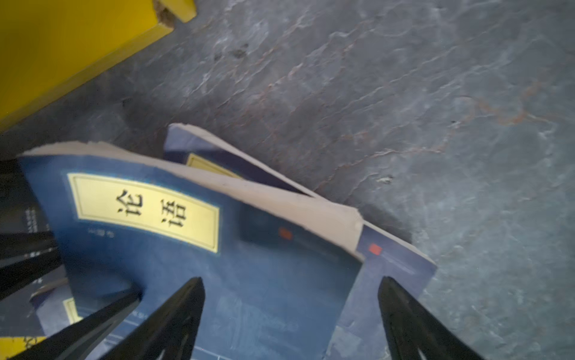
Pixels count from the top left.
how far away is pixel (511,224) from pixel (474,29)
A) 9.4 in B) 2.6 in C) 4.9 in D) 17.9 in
C
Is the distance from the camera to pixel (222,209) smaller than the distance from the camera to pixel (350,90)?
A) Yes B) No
A
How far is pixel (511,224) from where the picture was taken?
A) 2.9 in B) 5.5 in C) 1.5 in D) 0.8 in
B
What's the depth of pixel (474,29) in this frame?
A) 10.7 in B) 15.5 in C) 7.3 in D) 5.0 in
D
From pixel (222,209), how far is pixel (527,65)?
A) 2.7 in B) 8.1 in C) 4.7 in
B
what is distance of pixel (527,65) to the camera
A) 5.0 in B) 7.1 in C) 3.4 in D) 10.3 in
A
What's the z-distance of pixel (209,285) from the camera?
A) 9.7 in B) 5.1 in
B
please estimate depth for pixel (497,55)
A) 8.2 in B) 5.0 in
B
